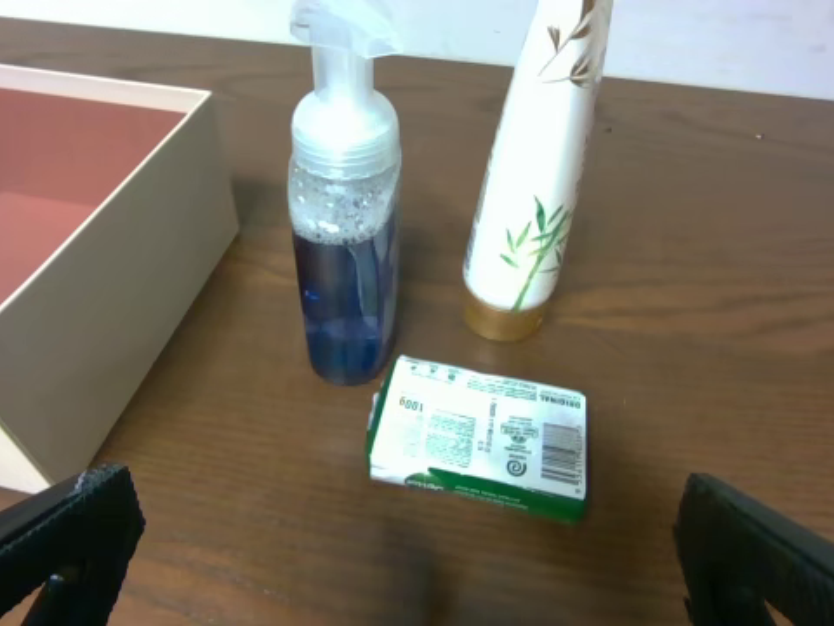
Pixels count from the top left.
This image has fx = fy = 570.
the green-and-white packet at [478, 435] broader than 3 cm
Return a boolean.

True

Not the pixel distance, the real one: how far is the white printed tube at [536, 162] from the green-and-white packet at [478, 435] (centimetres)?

Roughly 11.5 cm.

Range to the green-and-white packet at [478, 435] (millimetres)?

Roughly 233 mm.

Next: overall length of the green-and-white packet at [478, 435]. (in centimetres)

Roughly 8.8 cm.

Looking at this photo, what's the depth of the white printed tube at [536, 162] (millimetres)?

Roughly 231 mm.

